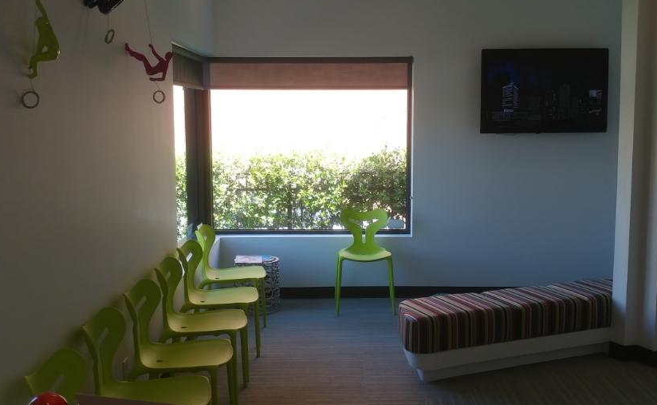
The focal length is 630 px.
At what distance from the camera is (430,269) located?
5.98 metres

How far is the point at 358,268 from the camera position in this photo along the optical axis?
5.98 meters

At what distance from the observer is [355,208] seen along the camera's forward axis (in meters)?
6.11

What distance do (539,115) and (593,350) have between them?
7.09 ft

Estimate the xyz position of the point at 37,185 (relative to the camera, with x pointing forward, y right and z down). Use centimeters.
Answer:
(239, -110, -6)

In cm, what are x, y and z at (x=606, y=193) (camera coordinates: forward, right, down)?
(589, 262, -8)

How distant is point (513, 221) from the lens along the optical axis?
5.93 meters

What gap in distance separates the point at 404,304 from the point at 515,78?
249 cm

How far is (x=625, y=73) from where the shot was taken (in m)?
4.25

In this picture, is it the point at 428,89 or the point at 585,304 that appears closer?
the point at 585,304

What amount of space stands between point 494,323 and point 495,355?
8.7 inches

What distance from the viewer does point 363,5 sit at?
225 inches

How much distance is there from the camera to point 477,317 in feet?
13.5

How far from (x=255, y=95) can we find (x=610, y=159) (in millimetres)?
3385

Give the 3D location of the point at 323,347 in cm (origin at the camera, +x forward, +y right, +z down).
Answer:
(474, -4, 109)

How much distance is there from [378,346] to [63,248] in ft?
9.03

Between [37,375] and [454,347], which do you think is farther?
[454,347]

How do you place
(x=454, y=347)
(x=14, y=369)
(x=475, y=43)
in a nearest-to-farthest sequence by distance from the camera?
(x=14, y=369) < (x=454, y=347) < (x=475, y=43)

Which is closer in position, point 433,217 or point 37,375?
point 37,375

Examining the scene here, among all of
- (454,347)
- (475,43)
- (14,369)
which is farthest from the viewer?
(475,43)

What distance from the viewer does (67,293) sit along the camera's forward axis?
2670 millimetres

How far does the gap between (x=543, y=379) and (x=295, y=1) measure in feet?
12.4

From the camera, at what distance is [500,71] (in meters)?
5.62
